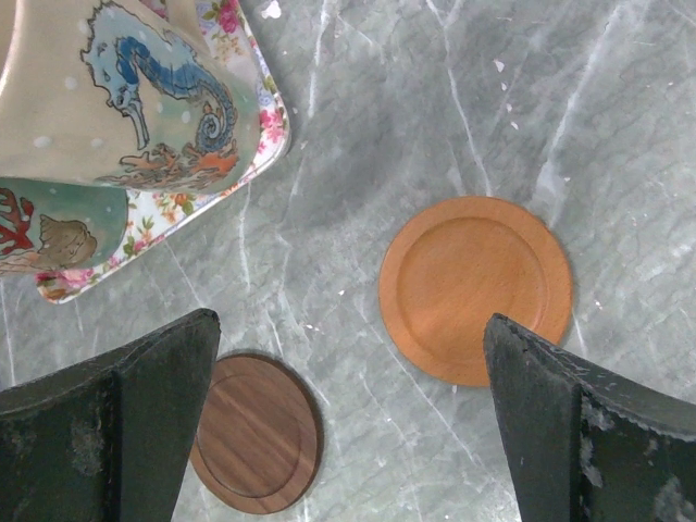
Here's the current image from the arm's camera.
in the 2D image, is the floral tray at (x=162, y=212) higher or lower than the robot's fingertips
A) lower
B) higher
B
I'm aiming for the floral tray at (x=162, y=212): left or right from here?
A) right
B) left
B
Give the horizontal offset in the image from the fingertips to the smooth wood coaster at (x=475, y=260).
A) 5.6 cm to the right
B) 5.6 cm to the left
A
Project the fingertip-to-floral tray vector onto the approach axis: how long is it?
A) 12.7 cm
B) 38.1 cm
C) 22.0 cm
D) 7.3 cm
A
